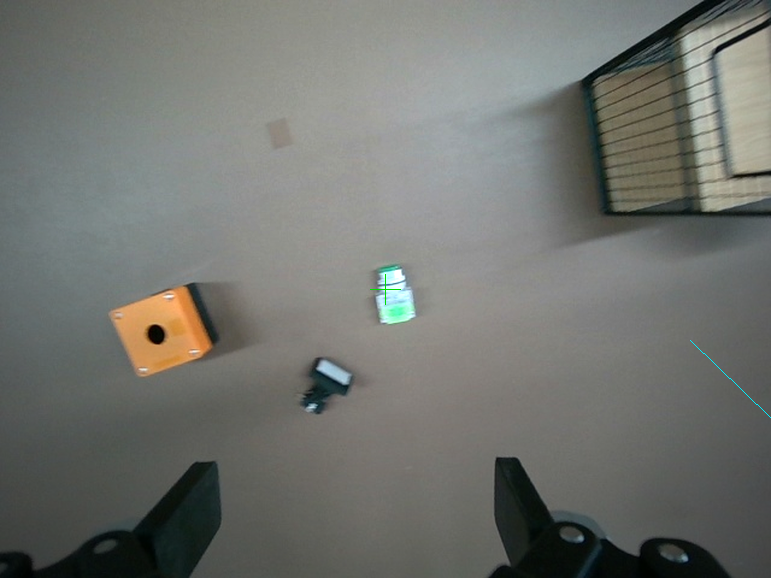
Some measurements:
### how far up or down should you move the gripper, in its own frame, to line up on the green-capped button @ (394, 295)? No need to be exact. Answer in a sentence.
The gripper-frame vertical offset from the gripper line to the green-capped button @ (394, 295) comes out to 3 cm up.

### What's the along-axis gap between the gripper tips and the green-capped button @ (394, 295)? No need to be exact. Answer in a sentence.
Depth-wise, along the approach, the green-capped button @ (394, 295) lies in front of the fingers by 37 cm.

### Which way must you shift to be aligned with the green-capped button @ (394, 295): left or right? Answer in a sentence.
To line up with the green-capped button @ (394, 295), the gripper must shift right.

